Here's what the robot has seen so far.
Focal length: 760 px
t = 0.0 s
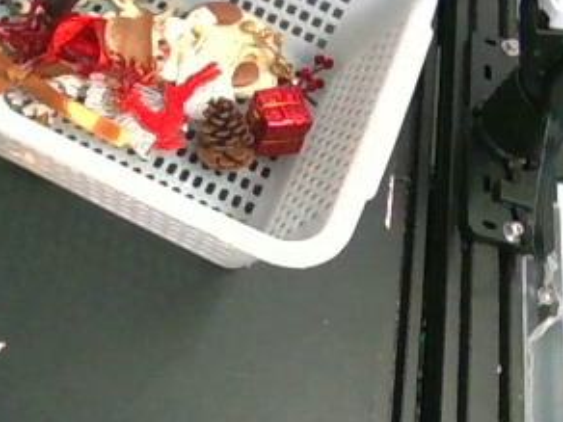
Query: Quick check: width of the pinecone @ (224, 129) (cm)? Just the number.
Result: 3.6
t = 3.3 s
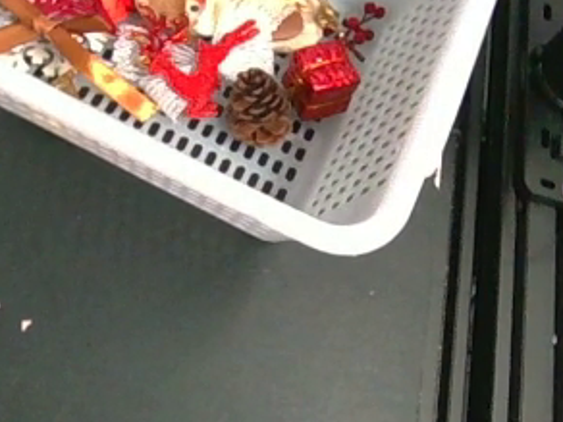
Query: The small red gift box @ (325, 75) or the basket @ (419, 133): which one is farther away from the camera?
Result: small red gift box
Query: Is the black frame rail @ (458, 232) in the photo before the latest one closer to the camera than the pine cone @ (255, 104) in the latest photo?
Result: no
